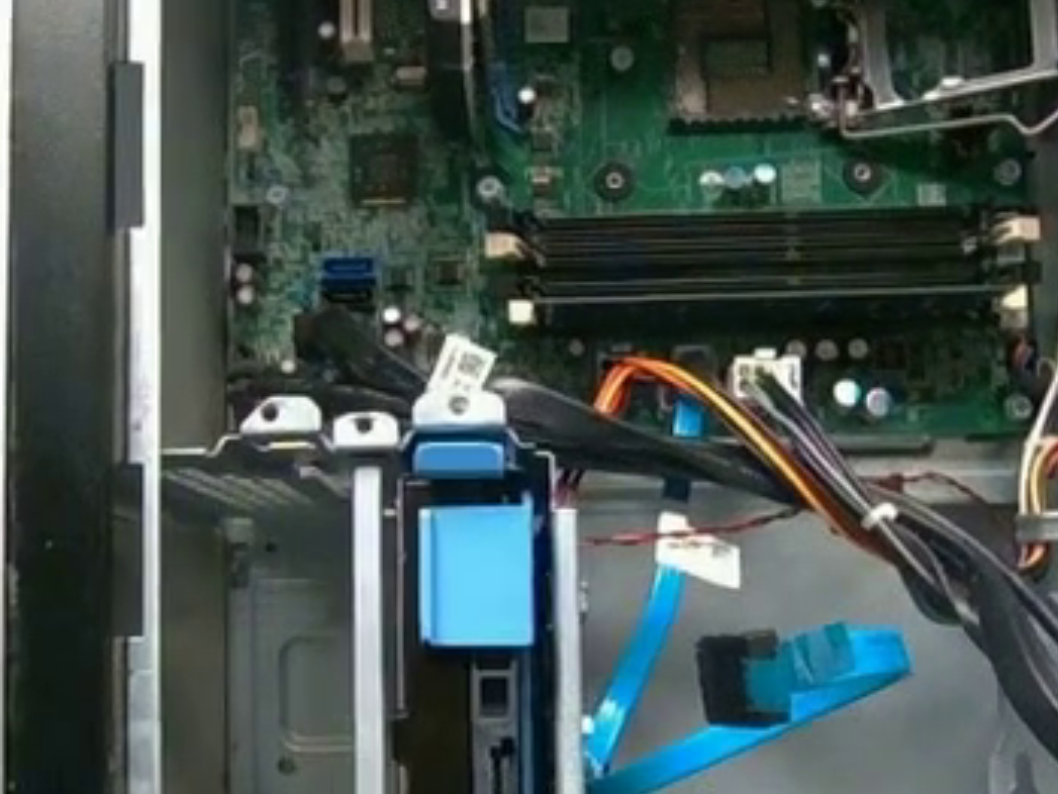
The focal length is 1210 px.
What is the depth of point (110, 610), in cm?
21.8
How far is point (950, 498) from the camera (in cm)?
36.3
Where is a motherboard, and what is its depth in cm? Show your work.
Location: (562, 116)
Endpoints: (231, 110), (1010, 120)
Size in the image = √((1010 − 231)² + (120 − 110)²) = 779 px
True size ≈ 23.2 cm
Depth = focal length × true size ÷ size in the image = 1210 × 23.2 ÷ 779 = 36.0 cm
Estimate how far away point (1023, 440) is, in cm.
36.4
